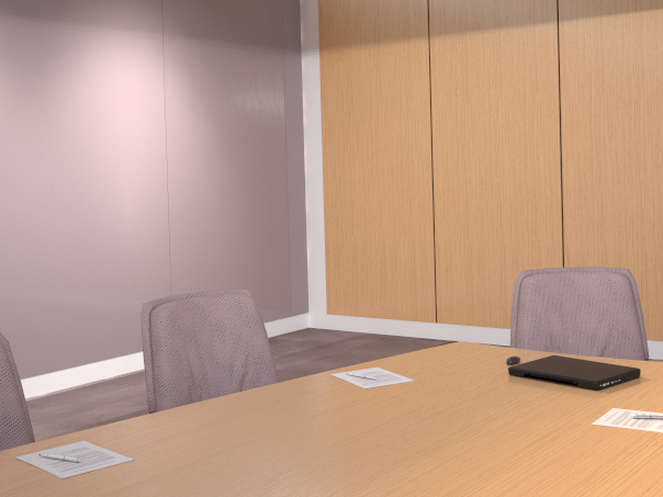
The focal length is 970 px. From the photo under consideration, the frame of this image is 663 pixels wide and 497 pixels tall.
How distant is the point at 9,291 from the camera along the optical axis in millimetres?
6103

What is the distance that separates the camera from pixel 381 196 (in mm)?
7831

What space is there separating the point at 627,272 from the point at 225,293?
1.58 meters

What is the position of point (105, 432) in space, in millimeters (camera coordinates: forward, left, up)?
(2503, 556, -454)

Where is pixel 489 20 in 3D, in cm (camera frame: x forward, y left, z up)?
(710, -117, 170)

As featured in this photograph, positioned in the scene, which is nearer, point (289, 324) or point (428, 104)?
point (428, 104)

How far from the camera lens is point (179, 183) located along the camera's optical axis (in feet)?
23.5

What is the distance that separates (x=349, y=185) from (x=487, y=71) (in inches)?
61.4

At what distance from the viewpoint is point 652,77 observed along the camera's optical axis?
6384 mm

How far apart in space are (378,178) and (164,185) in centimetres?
176

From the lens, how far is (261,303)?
26.0 ft

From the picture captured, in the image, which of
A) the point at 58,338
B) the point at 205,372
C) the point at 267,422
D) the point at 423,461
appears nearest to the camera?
the point at 423,461

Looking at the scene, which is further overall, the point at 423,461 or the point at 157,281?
the point at 157,281

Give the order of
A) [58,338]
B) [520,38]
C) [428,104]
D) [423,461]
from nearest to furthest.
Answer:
[423,461] → [58,338] → [520,38] → [428,104]

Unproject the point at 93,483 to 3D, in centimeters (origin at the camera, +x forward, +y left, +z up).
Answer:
(211, 49, -49)

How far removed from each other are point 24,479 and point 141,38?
510 centimetres

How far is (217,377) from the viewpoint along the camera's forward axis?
3458 millimetres

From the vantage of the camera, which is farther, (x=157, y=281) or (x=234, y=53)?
(x=234, y=53)

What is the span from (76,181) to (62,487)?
4591 mm

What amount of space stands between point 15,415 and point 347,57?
5531mm

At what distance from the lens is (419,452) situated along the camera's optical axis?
7.26 ft

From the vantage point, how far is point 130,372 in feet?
22.6

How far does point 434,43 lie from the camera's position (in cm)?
740
